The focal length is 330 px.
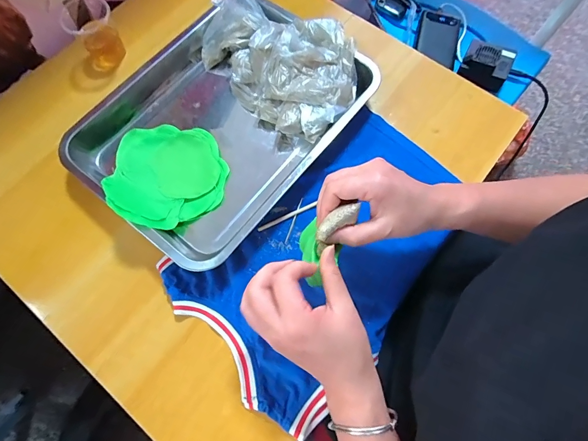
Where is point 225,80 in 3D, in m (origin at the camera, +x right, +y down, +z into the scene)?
(-0.101, -0.208, 0.487)

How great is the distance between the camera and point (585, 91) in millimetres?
1339

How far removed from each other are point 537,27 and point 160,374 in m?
1.993

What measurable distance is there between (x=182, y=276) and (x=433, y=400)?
278mm

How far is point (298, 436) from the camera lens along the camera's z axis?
0.333 meters

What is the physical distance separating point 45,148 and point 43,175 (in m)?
0.045

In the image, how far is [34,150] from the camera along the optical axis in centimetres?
48.9

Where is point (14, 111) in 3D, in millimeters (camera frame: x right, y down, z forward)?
(-438, -170, 514)

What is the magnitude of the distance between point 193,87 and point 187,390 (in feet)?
1.315

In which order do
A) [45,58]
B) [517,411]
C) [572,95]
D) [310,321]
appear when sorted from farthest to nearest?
[572,95]
[45,58]
[310,321]
[517,411]

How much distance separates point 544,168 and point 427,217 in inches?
44.53

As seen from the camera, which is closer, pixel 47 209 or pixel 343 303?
pixel 343 303

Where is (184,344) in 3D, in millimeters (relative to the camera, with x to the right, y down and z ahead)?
(-126, 141, 376)

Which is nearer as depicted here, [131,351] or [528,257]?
[528,257]

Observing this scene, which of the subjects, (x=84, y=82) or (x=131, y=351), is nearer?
(x=131, y=351)

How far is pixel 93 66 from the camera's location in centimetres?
50.5

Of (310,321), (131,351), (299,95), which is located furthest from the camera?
(299,95)

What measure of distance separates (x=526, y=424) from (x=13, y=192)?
2.014 ft

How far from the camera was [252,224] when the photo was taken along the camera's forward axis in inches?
14.41

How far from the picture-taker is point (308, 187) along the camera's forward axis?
0.412 meters

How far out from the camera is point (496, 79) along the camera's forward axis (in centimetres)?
58.7

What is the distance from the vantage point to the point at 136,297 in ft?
1.271

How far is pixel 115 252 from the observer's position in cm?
40.8
